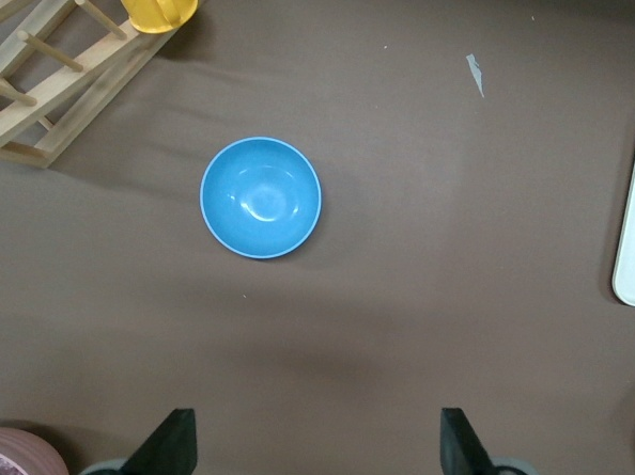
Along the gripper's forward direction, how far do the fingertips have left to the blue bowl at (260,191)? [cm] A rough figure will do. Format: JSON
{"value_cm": 34}
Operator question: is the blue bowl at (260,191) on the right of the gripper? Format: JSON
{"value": false}
